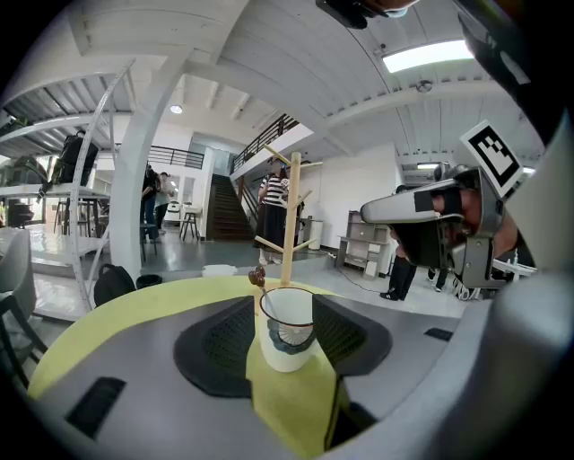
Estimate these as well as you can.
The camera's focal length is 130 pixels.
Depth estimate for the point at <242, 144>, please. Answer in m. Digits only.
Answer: 6.53
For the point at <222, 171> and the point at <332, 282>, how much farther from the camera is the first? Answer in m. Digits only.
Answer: 4.65
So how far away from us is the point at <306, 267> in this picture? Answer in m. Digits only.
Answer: 2.49
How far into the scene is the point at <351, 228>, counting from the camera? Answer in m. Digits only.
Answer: 2.97
